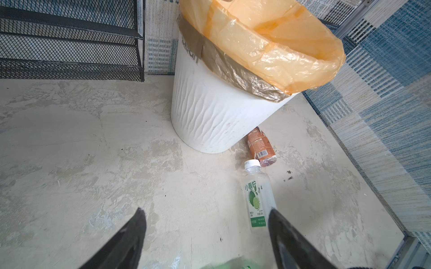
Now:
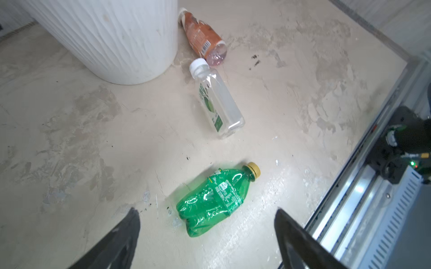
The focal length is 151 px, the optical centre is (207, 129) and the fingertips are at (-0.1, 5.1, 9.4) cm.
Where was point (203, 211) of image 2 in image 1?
out of view
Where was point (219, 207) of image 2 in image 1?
out of view
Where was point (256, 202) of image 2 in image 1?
out of view
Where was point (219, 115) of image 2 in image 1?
[264, 217]
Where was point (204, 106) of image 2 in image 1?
[246, 196]
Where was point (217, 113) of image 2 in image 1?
[262, 213]
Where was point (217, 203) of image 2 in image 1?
out of view
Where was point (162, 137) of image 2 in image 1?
[206, 207]
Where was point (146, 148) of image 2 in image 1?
[190, 212]
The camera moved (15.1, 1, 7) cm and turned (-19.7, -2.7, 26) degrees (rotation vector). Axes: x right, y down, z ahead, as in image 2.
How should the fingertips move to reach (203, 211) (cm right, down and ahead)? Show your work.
Same point in image 1: out of view, so can't triangulate
Depth ≈ 23.6 cm
Right of the camera ≈ -0.5 cm
Down from the camera ≈ 12.0 cm
Offset = (right, down, depth) − fingertips = (-0.5, 12.0, 23.6) − (-0.1, 5.1, 9.4) = (-0.4, 6.9, 14.2) cm
Between the fingers? no
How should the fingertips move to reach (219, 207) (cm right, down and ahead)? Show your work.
Same point in image 1: out of view, so can't triangulate
Depth ≈ 24.1 cm
Right of the camera ≈ 2.0 cm
Down from the camera ≈ 11.7 cm
Offset = (right, down, depth) − fingertips = (2.0, 11.7, 24.1) − (-0.1, 5.1, 9.4) = (2.1, 6.6, 14.7) cm
Between the fingers? no
